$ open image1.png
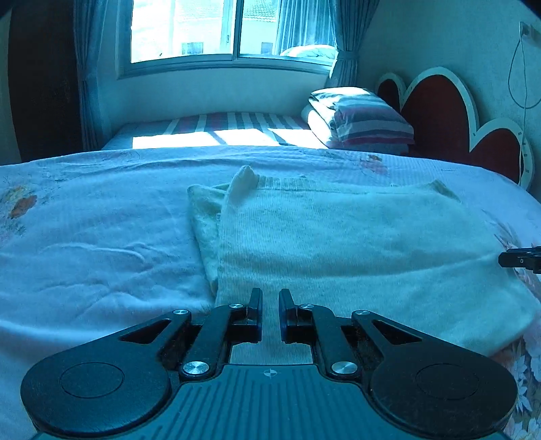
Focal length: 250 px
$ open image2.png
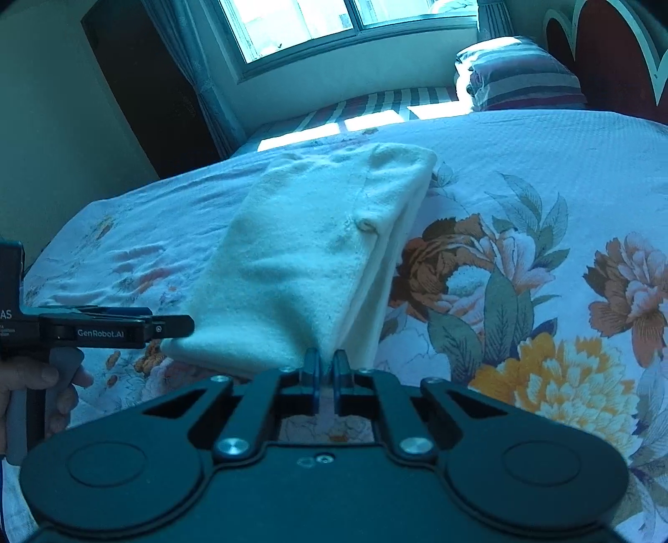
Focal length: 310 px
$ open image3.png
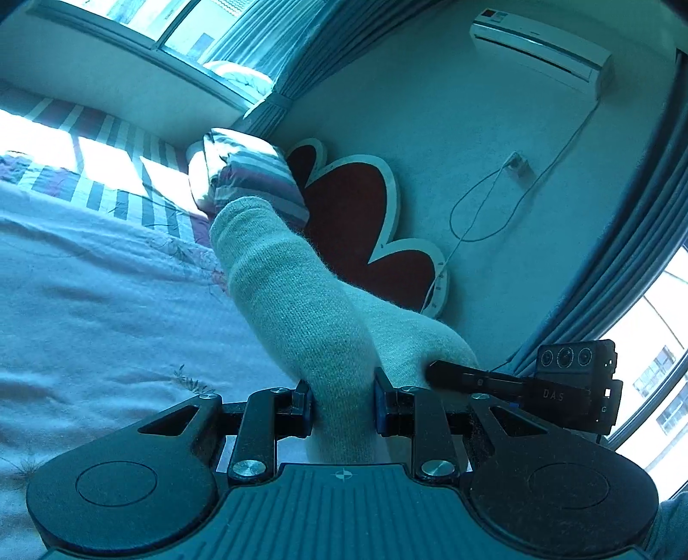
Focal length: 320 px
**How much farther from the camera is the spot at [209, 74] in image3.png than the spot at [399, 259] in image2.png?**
112.5 cm

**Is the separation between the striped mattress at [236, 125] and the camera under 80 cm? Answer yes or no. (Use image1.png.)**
no

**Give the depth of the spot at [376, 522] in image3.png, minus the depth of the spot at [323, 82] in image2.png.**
-161.7 cm

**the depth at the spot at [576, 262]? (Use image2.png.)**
17.3 cm

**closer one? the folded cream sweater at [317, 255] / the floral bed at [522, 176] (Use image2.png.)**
the folded cream sweater

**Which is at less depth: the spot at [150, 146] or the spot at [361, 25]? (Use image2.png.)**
the spot at [361, 25]

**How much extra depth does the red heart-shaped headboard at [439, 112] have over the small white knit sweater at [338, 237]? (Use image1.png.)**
86.0 cm

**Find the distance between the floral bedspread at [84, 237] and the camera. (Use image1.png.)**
22.6 cm

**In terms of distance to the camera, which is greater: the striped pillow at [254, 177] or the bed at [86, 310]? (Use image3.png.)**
the striped pillow

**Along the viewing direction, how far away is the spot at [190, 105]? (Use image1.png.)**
160.3 cm

